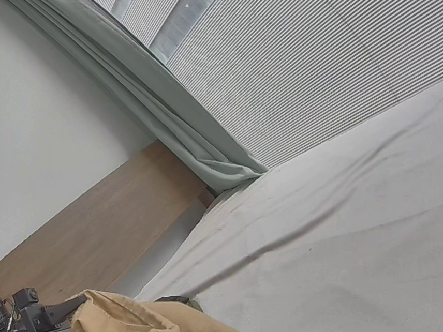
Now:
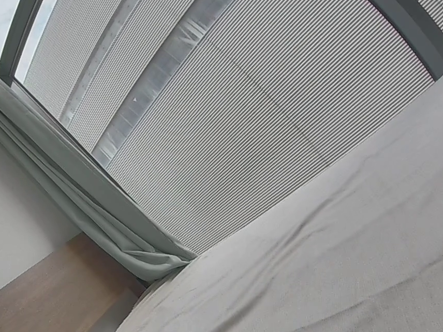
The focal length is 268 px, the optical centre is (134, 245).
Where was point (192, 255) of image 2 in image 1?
[264, 168]
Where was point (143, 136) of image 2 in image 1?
[223, 48]
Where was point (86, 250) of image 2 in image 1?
[161, 157]
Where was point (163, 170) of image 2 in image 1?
[242, 83]
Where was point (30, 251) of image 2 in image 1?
[107, 158]
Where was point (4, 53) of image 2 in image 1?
out of view
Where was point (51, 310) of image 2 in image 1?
[130, 212]
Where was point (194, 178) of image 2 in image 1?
[273, 93]
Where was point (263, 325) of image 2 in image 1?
[347, 223]
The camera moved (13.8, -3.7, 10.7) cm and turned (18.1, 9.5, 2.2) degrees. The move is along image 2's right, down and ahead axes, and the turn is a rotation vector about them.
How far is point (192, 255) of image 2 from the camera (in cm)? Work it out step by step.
In image 1: (264, 168)
Lens distortion: too large to triangulate
Depth by eye ≈ 124.7 cm
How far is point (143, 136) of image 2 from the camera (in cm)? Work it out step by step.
In image 1: (223, 48)
Lens distortion: too large to triangulate
Depth by eye ≈ 116.2 cm
